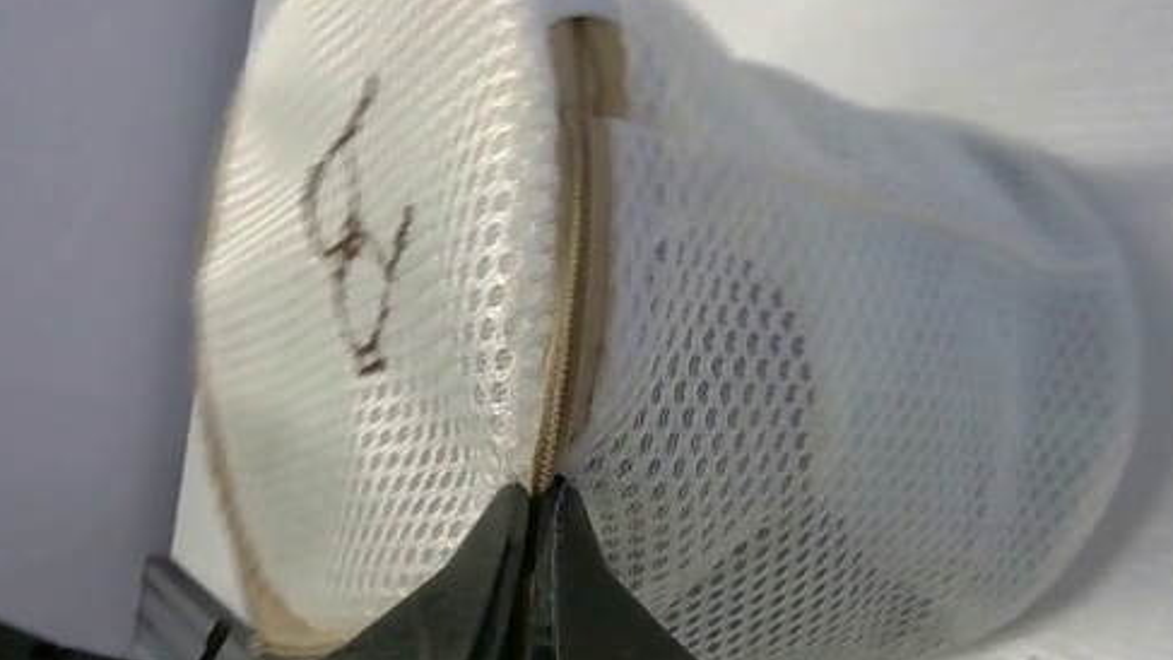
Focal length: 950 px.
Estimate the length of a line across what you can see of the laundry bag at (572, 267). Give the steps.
True span: about 22.8 cm
Endpoints: (210, 246), (1133, 300)
Span in the image = sqrt((1133 - 210)^2 + (300 - 246)^2) = 925 px
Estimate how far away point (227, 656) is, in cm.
63.1
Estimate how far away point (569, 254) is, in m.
0.14
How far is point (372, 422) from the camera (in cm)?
18.0
